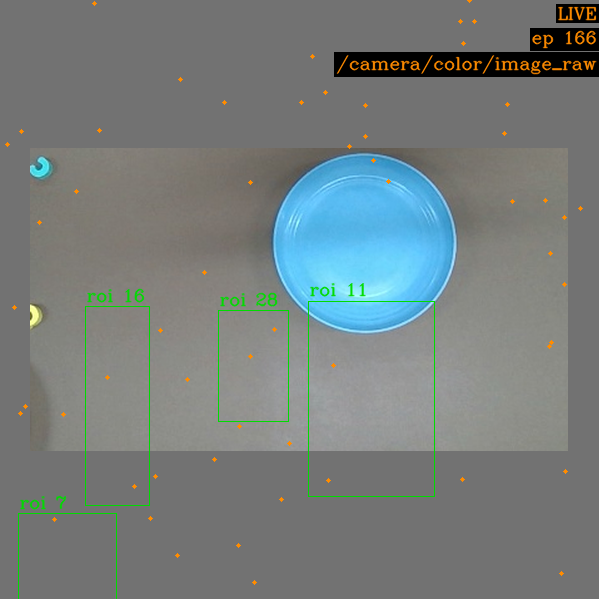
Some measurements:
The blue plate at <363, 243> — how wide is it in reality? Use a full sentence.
The blue plate at <363, 243> measures 199 millimeters across.
